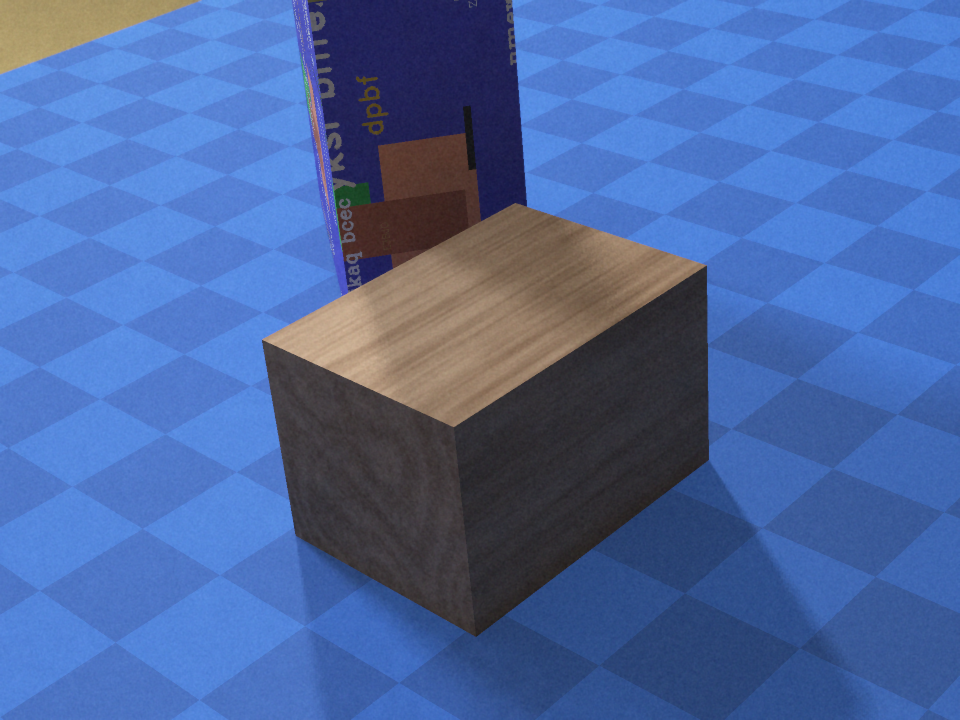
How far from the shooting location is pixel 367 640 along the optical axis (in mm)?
263

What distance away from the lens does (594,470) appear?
0.272m

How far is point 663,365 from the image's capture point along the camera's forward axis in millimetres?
278

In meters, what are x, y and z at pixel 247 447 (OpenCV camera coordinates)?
(-0.045, 0.017, 0.316)

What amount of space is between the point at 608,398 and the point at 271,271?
13.4 cm

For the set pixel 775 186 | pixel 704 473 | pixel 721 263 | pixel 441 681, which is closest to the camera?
pixel 441 681

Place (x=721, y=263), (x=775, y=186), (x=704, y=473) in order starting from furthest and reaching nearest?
(x=775, y=186)
(x=721, y=263)
(x=704, y=473)

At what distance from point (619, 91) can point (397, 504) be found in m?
0.227

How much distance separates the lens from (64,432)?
0.326 metres

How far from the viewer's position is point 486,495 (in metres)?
0.252

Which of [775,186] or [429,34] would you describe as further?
[775,186]

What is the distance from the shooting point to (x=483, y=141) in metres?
0.313

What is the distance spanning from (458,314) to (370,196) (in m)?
0.053

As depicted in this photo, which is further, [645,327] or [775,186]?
[775,186]

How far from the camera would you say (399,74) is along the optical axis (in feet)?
0.994

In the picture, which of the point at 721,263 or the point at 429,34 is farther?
the point at 721,263

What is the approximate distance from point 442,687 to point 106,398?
118 millimetres

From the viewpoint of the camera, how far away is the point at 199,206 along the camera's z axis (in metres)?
0.415

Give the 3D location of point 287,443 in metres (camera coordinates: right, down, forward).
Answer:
(-0.033, 0.014, 0.278)

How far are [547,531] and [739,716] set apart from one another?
45 mm

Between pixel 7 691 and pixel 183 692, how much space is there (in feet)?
0.096

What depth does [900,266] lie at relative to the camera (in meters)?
0.357

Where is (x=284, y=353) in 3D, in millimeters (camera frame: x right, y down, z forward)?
(-32, -1, 266)
